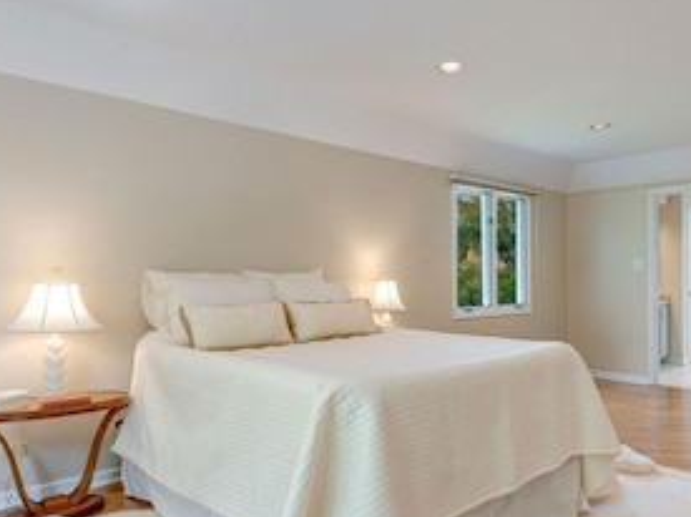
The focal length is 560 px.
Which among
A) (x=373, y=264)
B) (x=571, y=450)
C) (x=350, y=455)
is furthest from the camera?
(x=373, y=264)

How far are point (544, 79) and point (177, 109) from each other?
7.41ft

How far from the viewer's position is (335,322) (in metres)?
3.32

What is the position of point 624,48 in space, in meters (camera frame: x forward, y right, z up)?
(2.98, 1.57, 1.15)

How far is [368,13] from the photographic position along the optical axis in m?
2.76

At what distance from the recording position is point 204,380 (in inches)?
95.5

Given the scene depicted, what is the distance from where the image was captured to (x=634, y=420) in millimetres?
4129

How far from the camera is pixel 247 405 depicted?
84.4 inches

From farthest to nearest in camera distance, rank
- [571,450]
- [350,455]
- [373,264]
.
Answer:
1. [373,264]
2. [571,450]
3. [350,455]

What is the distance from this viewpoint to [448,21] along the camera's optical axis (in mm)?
2791

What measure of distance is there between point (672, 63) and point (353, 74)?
192 centimetres

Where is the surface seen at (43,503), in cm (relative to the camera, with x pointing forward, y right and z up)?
(276, -136, -115)

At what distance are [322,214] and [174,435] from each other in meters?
2.03

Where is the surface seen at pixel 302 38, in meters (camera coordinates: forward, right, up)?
(3.11, -0.19, 1.17)

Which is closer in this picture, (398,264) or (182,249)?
(182,249)

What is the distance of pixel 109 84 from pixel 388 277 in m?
2.34

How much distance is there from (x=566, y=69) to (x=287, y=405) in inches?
104

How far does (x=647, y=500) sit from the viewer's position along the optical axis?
8.52ft

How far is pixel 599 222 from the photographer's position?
589 centimetres

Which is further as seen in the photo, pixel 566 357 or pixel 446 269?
pixel 446 269

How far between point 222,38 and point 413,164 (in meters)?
2.03

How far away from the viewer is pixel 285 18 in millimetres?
2866

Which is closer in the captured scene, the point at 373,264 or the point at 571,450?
the point at 571,450
